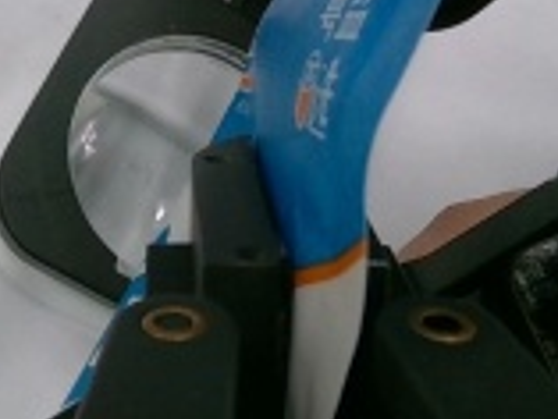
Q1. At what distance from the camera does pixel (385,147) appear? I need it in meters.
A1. Approximately 0.288 m.

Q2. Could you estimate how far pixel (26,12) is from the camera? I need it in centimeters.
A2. Approximately 24.0 cm.

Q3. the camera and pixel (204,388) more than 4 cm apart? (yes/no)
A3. Yes.

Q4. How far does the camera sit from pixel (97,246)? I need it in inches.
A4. Approximately 6.2 in.

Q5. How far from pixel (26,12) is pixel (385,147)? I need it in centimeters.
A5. Approximately 13.5 cm.

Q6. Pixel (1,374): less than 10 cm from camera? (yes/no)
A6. No.

